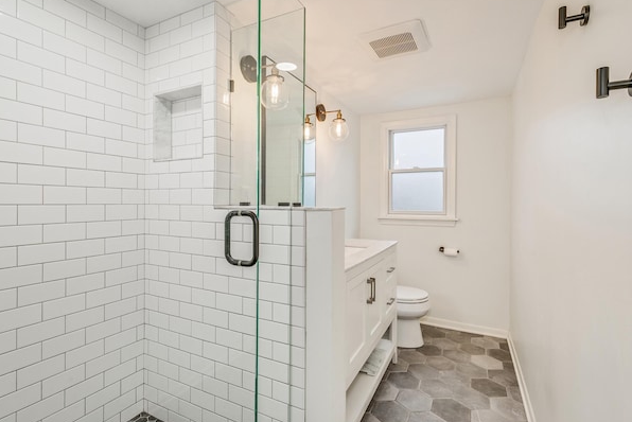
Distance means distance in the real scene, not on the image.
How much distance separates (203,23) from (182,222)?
3.50 ft

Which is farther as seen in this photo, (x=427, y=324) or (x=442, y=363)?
(x=427, y=324)

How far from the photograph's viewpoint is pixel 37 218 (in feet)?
4.66

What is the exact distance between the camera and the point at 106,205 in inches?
66.0

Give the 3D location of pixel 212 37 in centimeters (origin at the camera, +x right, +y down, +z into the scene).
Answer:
(-54, -91, 162)

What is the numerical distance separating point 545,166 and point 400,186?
202 cm

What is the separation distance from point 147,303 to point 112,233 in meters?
0.46

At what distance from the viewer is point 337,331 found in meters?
1.40

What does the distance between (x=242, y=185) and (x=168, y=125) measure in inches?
25.2

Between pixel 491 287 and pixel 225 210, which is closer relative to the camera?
pixel 225 210

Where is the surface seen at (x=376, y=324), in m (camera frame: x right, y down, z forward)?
(0.39, 0.74, 1.99)

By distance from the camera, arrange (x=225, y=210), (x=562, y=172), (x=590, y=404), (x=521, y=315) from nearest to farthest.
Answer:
1. (x=590, y=404)
2. (x=562, y=172)
3. (x=225, y=210)
4. (x=521, y=315)

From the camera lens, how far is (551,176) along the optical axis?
142cm

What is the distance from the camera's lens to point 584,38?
1049 millimetres

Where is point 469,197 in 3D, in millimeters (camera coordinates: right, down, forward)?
(1579, -137, 3160)

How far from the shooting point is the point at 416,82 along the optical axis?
8.74 feet

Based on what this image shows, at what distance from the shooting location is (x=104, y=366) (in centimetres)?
167

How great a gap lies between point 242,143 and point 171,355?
1.25m

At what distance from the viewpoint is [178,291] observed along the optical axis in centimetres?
172

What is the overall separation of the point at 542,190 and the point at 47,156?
245cm

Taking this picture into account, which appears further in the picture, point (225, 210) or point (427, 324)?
point (427, 324)

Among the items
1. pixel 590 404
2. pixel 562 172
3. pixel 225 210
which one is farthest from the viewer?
pixel 225 210

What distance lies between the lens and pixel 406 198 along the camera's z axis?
3.53 m
